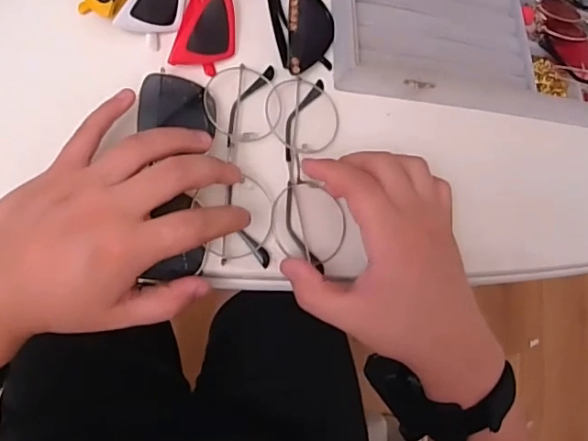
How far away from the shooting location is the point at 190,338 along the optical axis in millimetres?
613

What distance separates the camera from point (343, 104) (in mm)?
387

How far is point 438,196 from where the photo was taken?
35.5 centimetres

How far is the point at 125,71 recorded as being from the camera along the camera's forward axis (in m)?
0.347

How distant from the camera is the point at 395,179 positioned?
338mm

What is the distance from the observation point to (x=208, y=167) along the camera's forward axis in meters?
0.309

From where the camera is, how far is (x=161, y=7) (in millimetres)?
363
